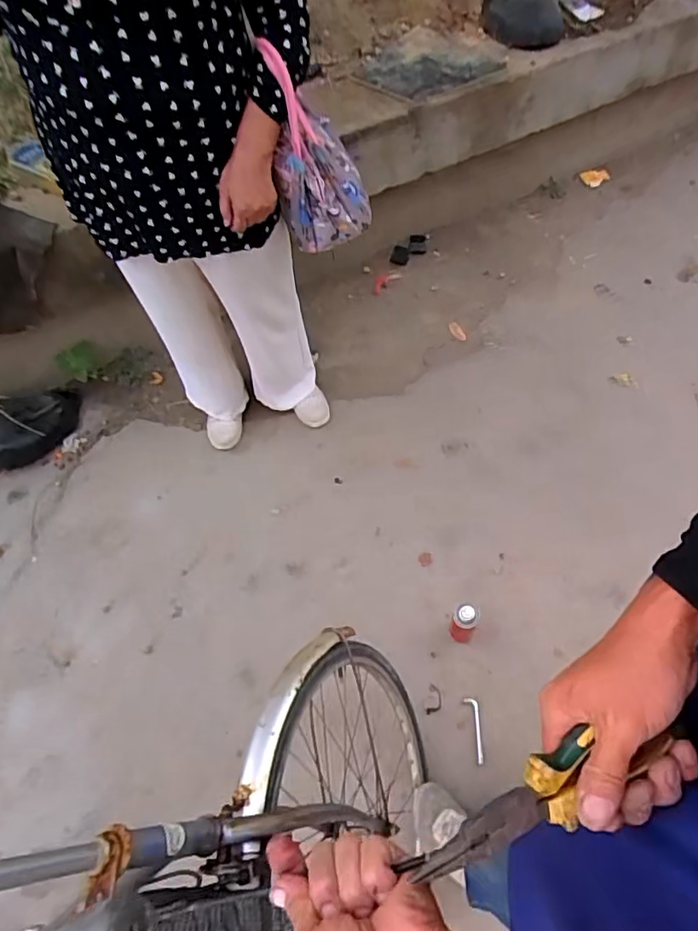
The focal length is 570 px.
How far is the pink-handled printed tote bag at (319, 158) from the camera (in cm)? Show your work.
Edge pixels: (261, 37), (338, 245)
Physical size ~ 38.8 cm
Apparent size = sqrt((338 - 261)**2 + (245 - 37)**2) = 222 px
Distance from the camera = focal length * physical size / apparent size = 570 * 38.8 / 222 = 99.6 cm
